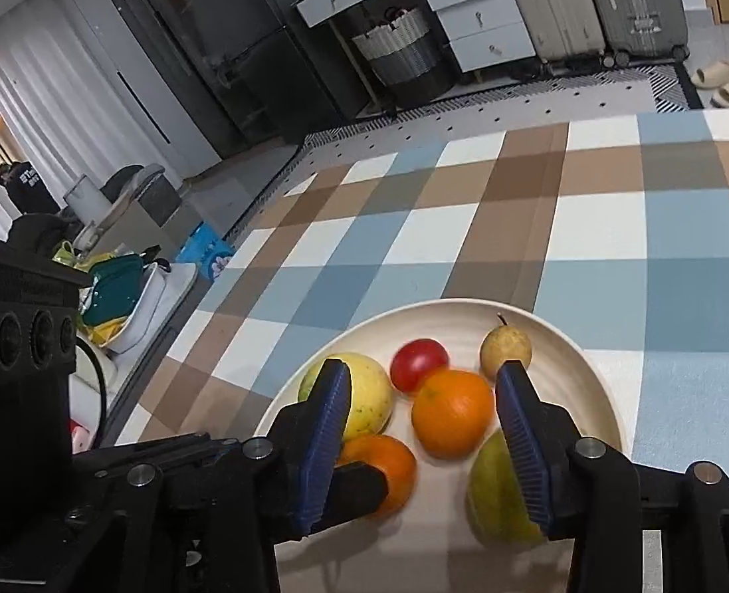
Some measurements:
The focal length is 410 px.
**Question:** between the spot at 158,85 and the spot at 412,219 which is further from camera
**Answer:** The spot at 158,85

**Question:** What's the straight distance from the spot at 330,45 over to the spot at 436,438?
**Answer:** 7.7 feet

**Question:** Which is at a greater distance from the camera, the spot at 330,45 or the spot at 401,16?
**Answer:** The spot at 330,45

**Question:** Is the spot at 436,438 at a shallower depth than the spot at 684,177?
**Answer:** Yep

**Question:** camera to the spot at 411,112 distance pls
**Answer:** 6.2 feet

